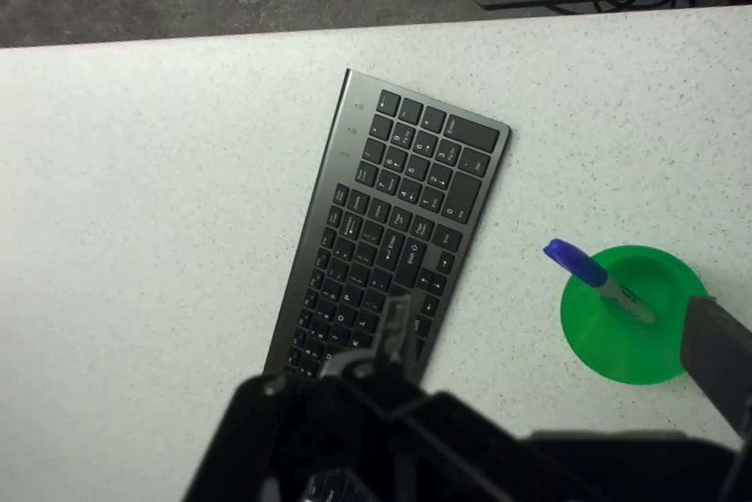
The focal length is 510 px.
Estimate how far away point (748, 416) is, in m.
0.124
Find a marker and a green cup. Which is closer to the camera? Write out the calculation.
Marker: at (561, 252), depth ≈ 25.3 cm
Green cup: at (629, 349), depth ≈ 29.2 cm
Compare the depths: 25.3 < 29.2
Answer: marker
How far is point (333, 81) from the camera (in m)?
0.423
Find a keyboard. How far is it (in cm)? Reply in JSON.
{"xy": [413, 148], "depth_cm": 38.7}
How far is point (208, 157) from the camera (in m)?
0.481
